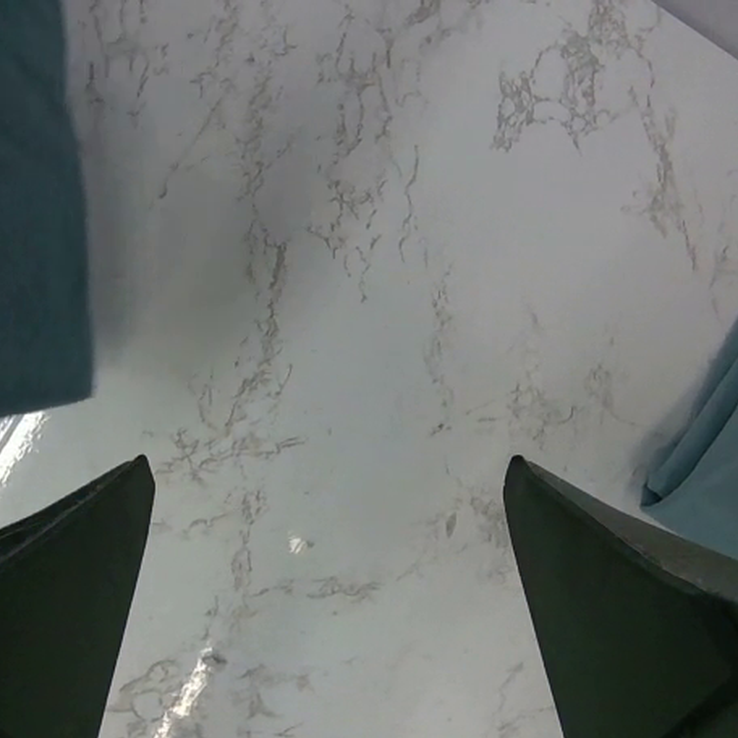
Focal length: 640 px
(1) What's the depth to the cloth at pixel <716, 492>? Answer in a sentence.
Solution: I'd estimate 326 mm.
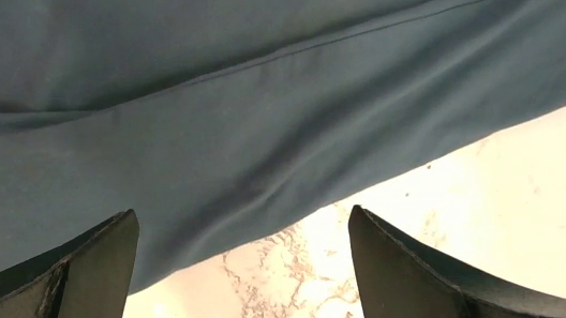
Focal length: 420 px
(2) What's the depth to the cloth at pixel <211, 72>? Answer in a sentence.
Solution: I'd estimate 223 mm.
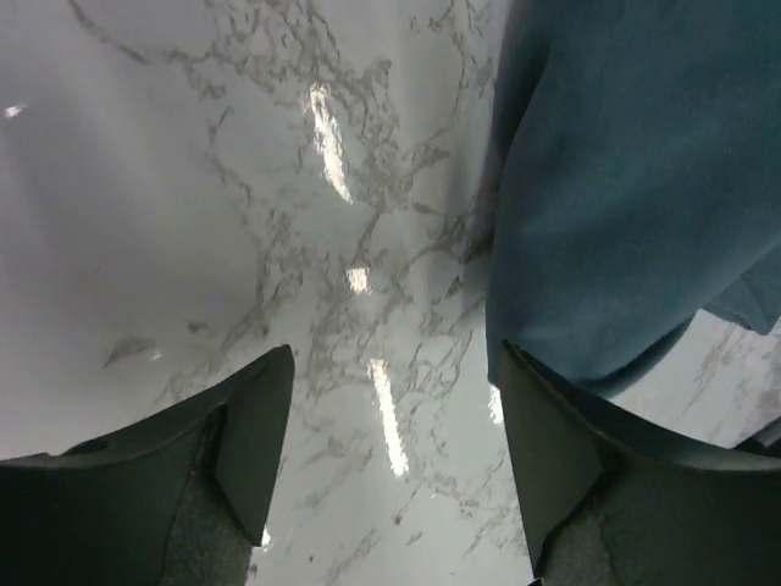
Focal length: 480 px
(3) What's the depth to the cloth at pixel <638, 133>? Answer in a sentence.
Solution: I'd estimate 133 mm.
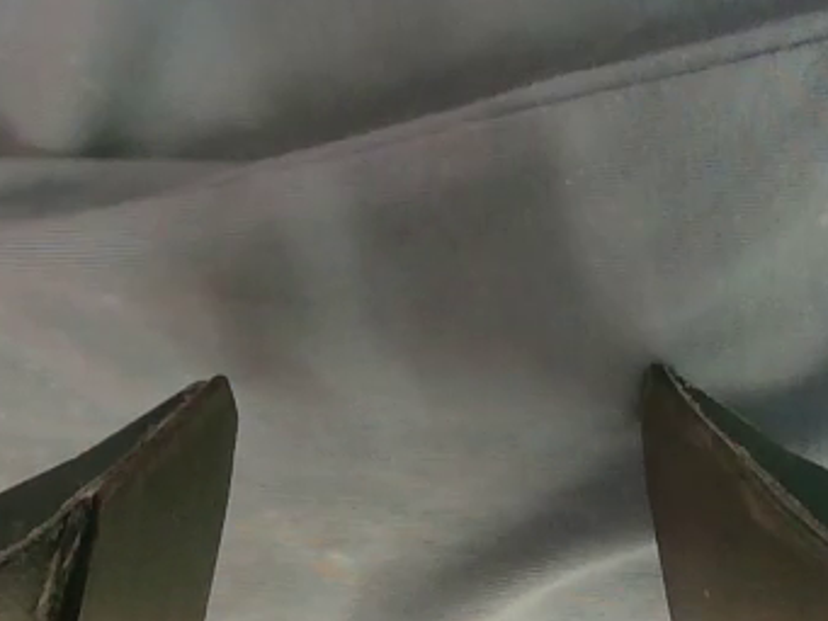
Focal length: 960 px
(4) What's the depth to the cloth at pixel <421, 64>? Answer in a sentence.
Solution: I'd estimate 138 mm.
